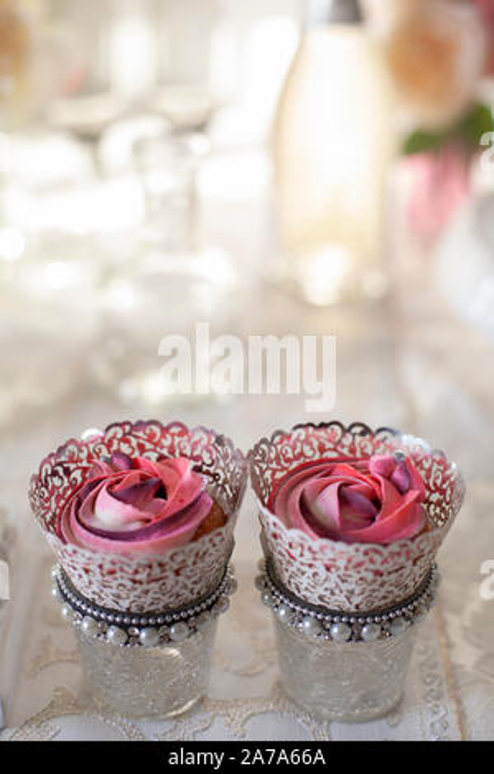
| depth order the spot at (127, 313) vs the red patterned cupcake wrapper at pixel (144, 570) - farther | the spot at (127, 313) |
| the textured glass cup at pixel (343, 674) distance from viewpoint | 54.7 cm |
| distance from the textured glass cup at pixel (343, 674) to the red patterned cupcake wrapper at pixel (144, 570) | 9.2 cm |
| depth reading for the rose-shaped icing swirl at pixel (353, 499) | 53.1 cm |
